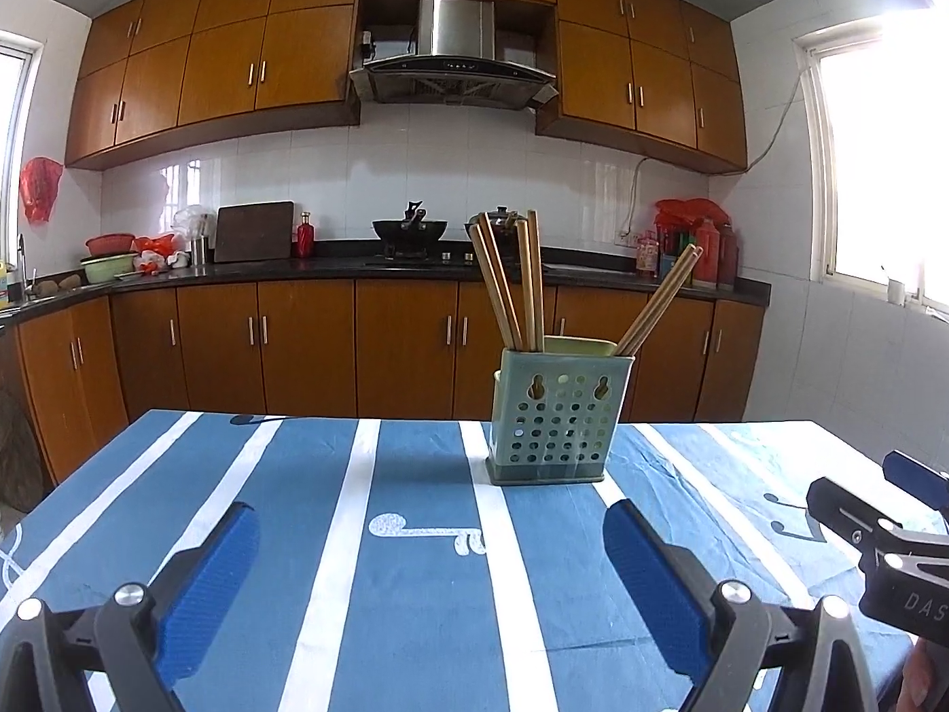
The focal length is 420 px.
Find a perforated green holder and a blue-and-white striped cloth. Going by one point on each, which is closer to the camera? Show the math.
Perforated green holder: at (557, 405), depth ~ 39.8 cm
Blue-and-white striped cloth: at (433, 642), depth ~ 23.8 cm
Compare the depths: 23.8 < 39.8
Closer: blue-and-white striped cloth
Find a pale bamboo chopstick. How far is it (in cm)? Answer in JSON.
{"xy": [474, 231], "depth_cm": 31.2}
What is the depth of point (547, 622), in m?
0.254
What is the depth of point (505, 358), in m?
0.383
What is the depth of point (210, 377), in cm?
158.1
